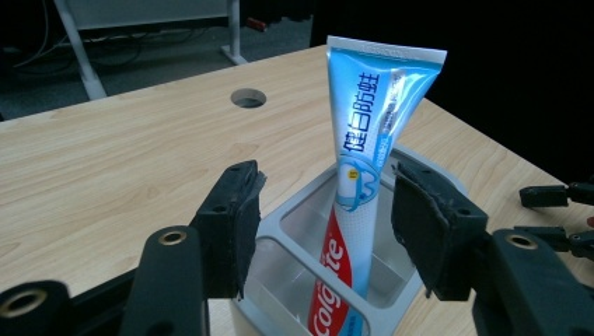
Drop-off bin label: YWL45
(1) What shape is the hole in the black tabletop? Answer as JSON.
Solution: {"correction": "the tabletop is light wood, not black", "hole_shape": "round"}
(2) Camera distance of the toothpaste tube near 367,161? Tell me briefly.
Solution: Close to 151mm.
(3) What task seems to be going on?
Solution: Placing or picking up toothpaste in a holder
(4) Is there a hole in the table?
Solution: Yes, there is.
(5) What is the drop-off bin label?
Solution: YWL45
